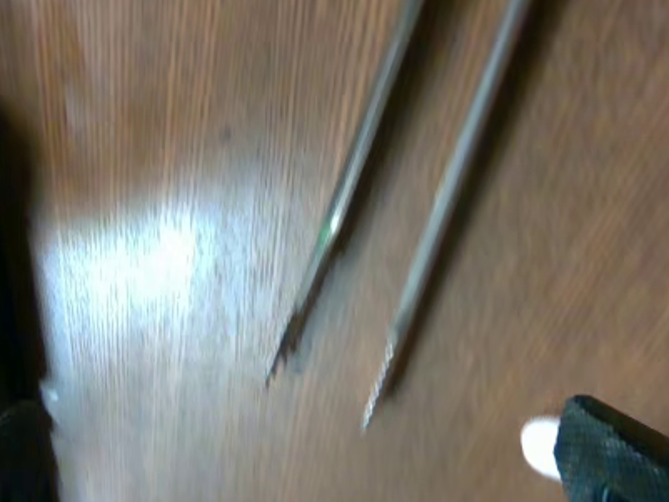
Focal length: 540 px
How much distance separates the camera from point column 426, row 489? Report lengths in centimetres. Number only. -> 23
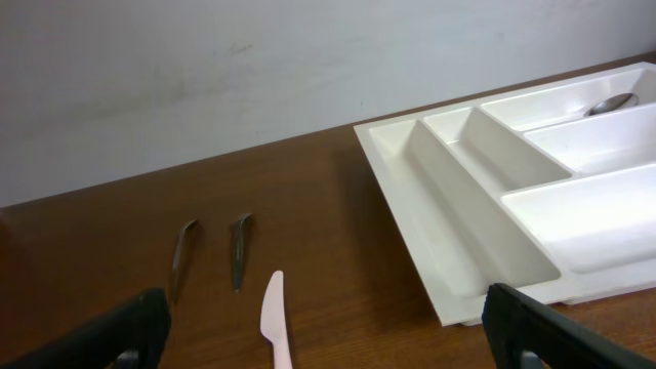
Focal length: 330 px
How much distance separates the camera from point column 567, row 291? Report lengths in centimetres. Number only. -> 22
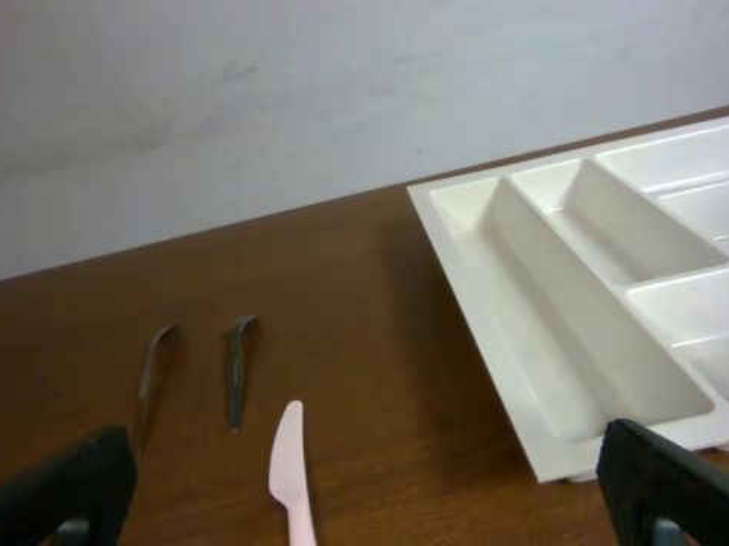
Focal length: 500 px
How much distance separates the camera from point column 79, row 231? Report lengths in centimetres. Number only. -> 59
